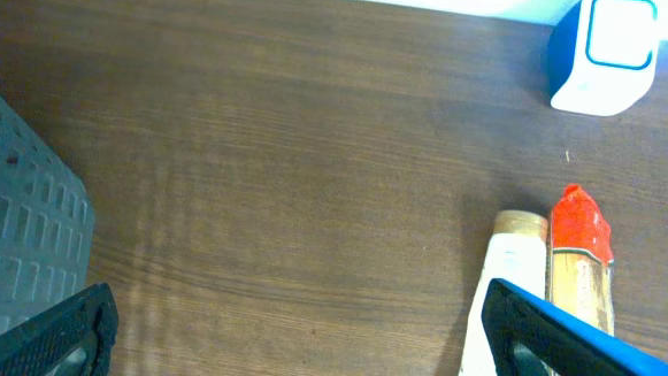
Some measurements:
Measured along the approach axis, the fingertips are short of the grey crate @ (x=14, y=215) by 15.1 cm.
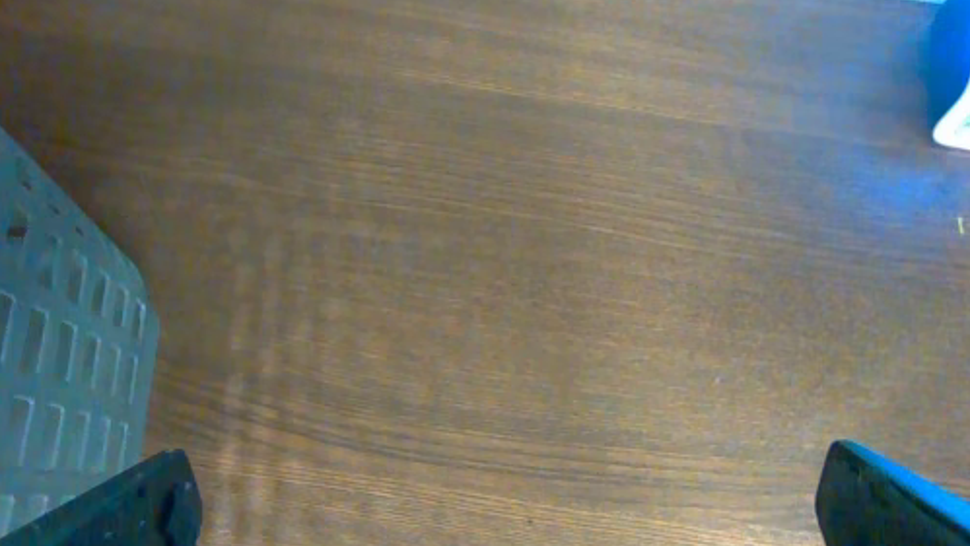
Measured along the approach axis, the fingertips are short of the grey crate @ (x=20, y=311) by 15.5 cm.
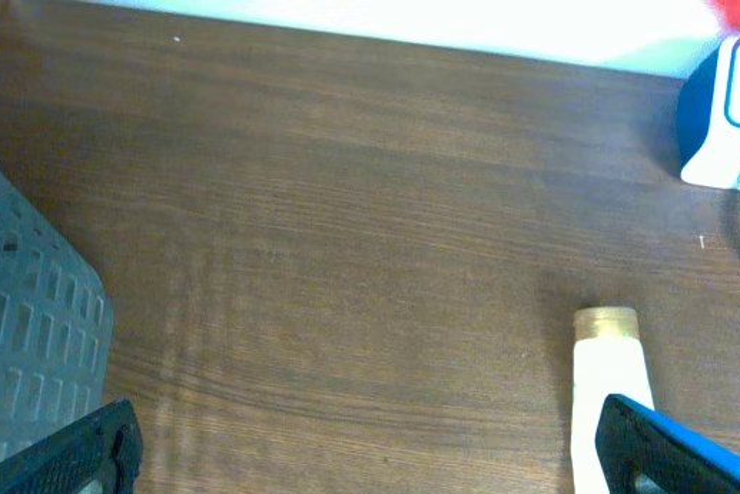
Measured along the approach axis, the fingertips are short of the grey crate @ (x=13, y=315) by 15.2 cm.
